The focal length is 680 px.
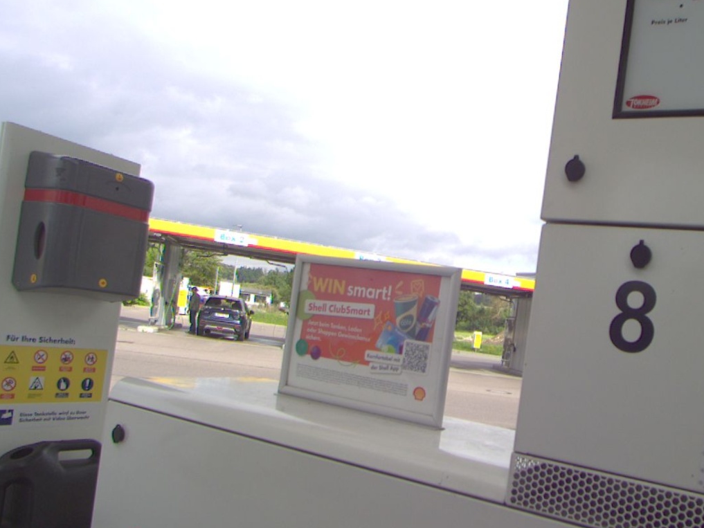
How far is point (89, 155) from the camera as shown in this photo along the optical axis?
2.31 meters

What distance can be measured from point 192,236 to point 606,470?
1864 centimetres

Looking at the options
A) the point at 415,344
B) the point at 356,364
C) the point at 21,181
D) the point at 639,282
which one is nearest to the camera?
the point at 21,181

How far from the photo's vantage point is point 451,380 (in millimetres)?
21794

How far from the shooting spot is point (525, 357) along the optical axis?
27519mm

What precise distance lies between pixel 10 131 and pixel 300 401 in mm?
11170

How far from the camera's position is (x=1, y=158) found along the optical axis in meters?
2.14

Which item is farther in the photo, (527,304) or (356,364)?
(527,304)

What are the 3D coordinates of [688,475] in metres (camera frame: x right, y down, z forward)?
(4.82, 2.91, 9.02)

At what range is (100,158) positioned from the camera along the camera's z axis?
2.33 metres

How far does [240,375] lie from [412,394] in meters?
4.02

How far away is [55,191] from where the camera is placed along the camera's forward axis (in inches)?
81.2

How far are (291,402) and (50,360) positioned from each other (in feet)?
17.0

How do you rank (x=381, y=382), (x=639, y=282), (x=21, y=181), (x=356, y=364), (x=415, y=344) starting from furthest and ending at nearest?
(x=415, y=344) → (x=639, y=282) → (x=356, y=364) → (x=381, y=382) → (x=21, y=181)

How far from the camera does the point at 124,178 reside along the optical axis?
2393mm

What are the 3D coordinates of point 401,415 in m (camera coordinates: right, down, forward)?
(0.94, 2.73, 12.61)

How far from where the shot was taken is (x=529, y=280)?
25.4 metres

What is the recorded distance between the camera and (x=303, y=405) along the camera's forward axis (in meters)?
12.3

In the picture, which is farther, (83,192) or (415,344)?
(415,344)

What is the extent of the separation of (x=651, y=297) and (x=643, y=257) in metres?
7.47

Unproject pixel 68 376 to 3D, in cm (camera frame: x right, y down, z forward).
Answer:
(-481, 191, 1256)

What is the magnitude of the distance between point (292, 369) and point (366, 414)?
6.27 m

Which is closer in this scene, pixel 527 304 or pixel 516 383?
pixel 516 383
